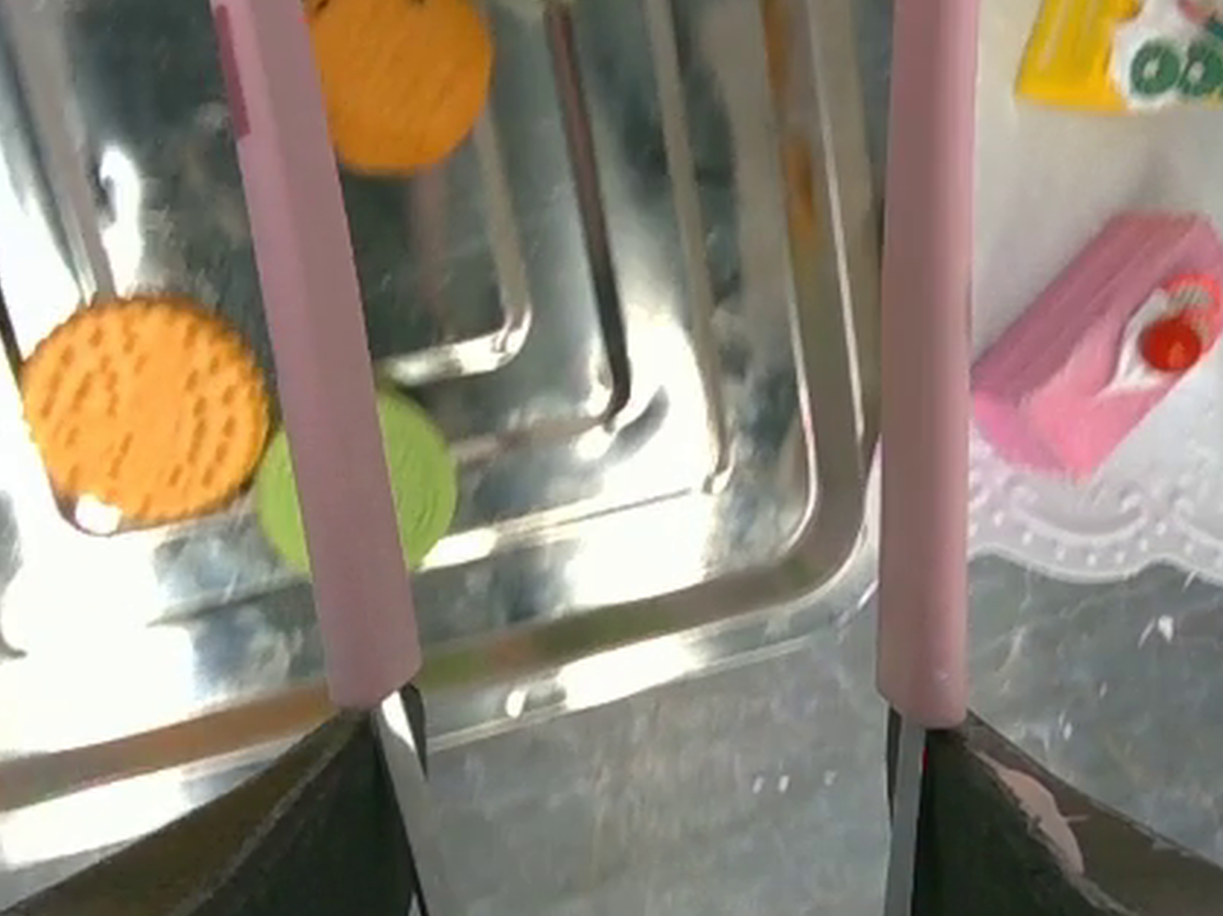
What's the biggest dimension of the pink cake seen at (1090,360)? No need to be exact. Answer in a sentence.
Answer:
Lengthwise, the pink cake seen at (1090,360) comes in at around 71mm.
Jaw opening for the pink cake seen at (1090,360)? No need to be exact. Answer in a sentence.
Answer:
From the image, the width of the pink cake seen at (1090,360) is estimated at 40mm.
how far apart the round orange biscuit seen at (144,398) and the pink cake seen at (1090,360)
No need to be exact. Answer in a sentence.
Answer:
The actual distance between the round orange biscuit seen at (144,398) and the pink cake seen at (1090,360) is close to 211mm.
